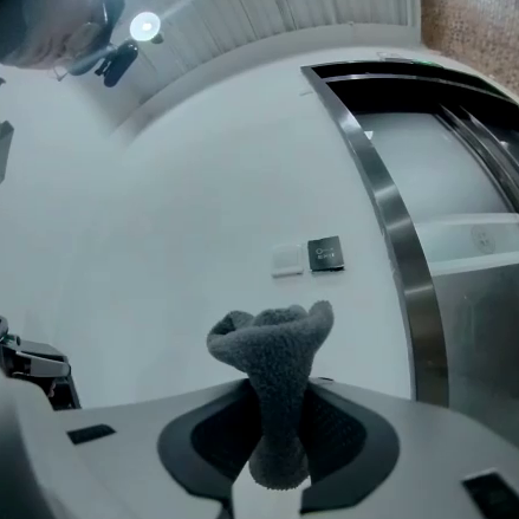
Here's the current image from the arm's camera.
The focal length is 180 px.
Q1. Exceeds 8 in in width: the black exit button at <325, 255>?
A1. No.

